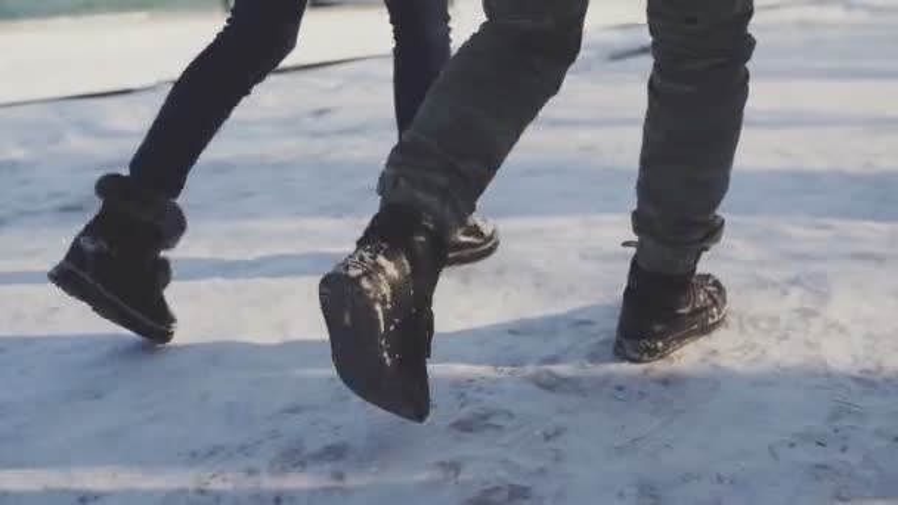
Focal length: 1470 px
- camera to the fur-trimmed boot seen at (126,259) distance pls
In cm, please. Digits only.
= 247.3
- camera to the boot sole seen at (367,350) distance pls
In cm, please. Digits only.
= 204.7
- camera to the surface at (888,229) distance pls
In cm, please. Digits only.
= 305.8
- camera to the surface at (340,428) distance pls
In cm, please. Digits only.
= 227.5
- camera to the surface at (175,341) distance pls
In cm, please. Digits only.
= 263.2
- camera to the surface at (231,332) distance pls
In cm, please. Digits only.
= 266.5
